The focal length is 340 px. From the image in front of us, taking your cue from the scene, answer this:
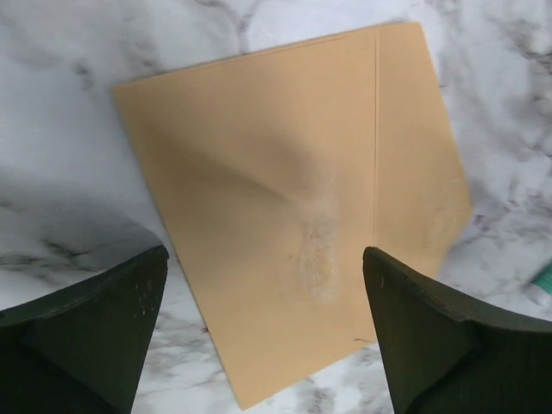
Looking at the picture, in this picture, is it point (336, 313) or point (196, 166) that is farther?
point (336, 313)

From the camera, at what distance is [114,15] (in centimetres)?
10.5

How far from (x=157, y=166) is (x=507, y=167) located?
0.228m

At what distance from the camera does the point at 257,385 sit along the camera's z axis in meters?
0.229

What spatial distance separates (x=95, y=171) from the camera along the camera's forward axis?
0.406 feet

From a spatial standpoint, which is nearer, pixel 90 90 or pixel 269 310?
pixel 90 90

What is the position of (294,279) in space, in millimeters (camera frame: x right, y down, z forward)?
(9, 40, 195)

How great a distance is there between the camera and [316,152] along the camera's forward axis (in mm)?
159

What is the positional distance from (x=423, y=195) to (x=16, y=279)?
209mm

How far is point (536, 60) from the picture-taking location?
0.632 feet

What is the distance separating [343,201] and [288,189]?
0.035 metres

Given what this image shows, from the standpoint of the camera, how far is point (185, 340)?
18.3 centimetres

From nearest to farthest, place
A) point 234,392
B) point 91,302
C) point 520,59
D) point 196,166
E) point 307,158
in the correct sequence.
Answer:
point 91,302
point 196,166
point 307,158
point 520,59
point 234,392

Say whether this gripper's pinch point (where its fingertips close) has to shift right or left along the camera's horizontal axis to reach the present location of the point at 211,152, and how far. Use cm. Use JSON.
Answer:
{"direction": "left", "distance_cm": 2.1}

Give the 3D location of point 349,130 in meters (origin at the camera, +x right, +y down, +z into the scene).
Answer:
(0.034, -0.038, 0.161)

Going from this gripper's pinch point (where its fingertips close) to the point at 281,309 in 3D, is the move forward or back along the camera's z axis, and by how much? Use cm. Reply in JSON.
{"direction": "forward", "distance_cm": 5.3}

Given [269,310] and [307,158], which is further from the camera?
[269,310]

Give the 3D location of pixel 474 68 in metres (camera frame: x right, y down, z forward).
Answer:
(0.103, -0.075, 0.176)

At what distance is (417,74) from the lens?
0.162 m

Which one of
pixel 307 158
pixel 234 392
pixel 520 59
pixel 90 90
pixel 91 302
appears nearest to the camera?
pixel 91 302

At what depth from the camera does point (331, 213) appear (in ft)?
0.595

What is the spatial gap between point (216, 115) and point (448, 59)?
0.395 feet

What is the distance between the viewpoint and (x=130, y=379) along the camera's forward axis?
0.112 meters

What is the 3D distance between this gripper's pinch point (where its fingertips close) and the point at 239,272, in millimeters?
33

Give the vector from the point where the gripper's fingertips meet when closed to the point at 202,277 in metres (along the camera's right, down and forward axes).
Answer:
(-0.031, 0.014, 0.018)

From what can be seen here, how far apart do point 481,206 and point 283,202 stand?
16.1 cm

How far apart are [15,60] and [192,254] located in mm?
95
